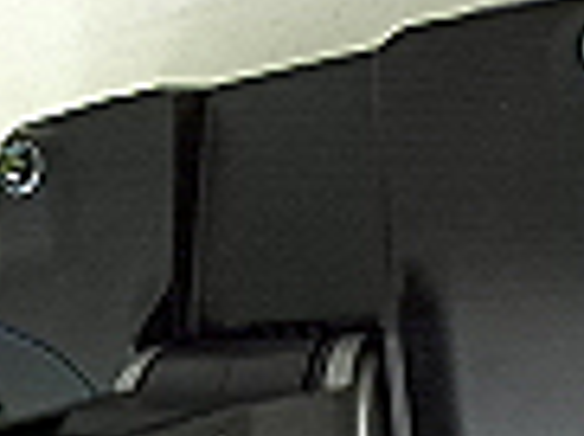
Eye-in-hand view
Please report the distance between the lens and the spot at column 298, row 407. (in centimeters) The camera is 30.5 centimeters from the spot at column 298, row 407.
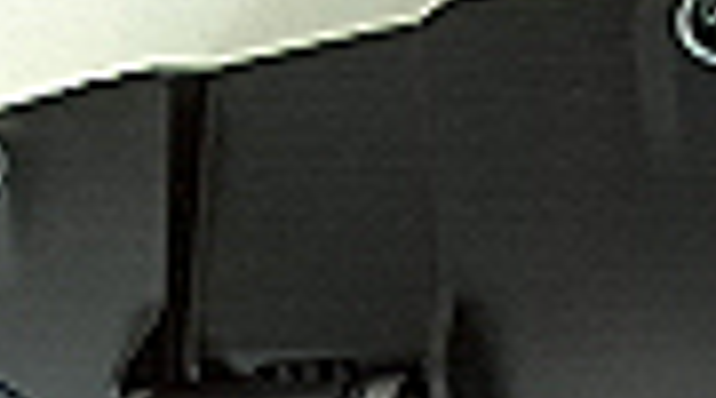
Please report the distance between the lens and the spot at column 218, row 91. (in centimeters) The camera is 56.0 centimeters from the spot at column 218, row 91.
